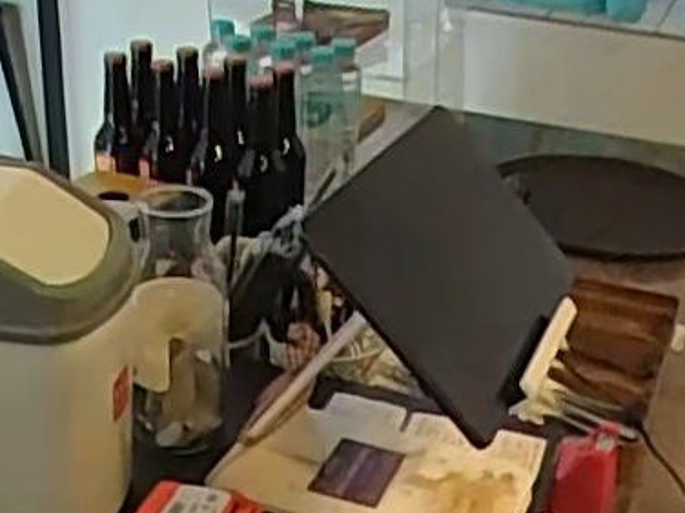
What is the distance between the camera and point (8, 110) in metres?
2.838

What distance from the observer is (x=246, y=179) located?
49.12 inches

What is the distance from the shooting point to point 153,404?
80.9cm

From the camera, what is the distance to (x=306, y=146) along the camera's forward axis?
4.946 feet

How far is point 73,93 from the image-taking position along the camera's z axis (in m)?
2.601

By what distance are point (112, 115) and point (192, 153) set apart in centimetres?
10.4

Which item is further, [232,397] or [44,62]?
[44,62]

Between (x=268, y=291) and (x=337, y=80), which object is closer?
(x=268, y=291)

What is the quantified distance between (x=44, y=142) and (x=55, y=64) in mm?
342

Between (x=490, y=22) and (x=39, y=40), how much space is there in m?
1.023

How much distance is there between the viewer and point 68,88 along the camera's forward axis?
2630 mm

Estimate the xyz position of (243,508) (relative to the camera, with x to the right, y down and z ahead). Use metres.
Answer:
(-0.062, 0.156, 0.681)

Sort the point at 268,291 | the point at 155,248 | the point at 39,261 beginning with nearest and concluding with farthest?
1. the point at 39,261
2. the point at 155,248
3. the point at 268,291

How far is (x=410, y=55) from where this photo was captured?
6.121ft

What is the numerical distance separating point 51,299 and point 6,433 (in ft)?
0.706

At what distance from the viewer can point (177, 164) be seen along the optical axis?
4.333 feet

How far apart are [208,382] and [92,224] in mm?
182

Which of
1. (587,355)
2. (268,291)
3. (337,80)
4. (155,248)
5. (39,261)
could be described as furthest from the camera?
(337,80)

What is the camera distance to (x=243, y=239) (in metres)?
1.109

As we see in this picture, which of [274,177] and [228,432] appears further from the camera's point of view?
[274,177]

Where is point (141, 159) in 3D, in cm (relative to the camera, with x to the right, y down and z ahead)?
(-22.9, -11.0, 127.9)

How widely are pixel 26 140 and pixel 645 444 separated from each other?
223.3 cm

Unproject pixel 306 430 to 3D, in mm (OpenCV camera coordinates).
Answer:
(-26, 125, 794)
